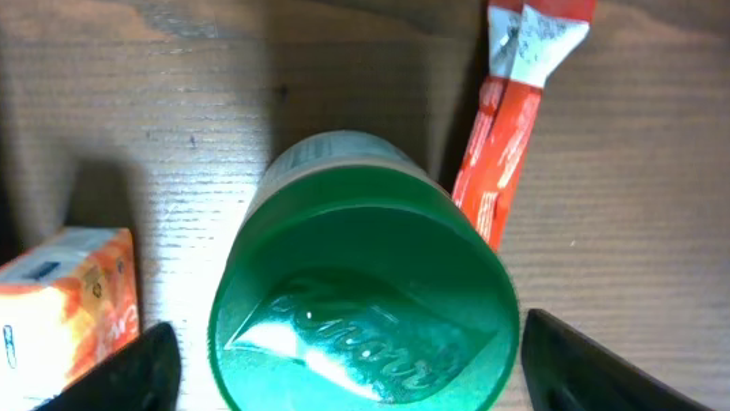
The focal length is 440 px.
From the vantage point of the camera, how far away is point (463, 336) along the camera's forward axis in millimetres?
94

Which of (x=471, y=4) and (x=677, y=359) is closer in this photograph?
(x=471, y=4)

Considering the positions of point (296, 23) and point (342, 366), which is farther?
point (296, 23)

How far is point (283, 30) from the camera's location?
15.1cm

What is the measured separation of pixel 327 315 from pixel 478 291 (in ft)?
0.10

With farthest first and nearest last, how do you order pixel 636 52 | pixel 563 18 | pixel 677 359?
pixel 677 359 → pixel 636 52 → pixel 563 18

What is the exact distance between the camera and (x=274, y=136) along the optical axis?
161 millimetres

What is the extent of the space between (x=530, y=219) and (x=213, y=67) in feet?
0.44

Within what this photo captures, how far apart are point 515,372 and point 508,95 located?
0.13m

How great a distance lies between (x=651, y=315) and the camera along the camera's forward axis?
20.1 cm

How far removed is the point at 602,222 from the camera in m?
0.18

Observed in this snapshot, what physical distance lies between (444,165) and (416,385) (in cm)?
9.5

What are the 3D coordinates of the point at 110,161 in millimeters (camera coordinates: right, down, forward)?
(-94, -16, 158)

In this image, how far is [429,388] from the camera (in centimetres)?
9.6

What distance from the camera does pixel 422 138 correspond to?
0.548 feet

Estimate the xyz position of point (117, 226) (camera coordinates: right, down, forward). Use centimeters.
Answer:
(-9.5, 0.8, 16.5)

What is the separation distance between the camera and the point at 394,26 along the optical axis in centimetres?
15.4

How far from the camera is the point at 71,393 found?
0.210ft

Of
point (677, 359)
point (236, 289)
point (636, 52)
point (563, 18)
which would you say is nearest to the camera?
point (236, 289)

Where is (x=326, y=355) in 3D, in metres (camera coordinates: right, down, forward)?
(-0.008, 0.031, 0.091)

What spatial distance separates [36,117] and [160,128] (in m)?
0.04

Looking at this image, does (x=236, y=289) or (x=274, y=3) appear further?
(x=274, y=3)

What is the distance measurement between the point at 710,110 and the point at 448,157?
0.10 m
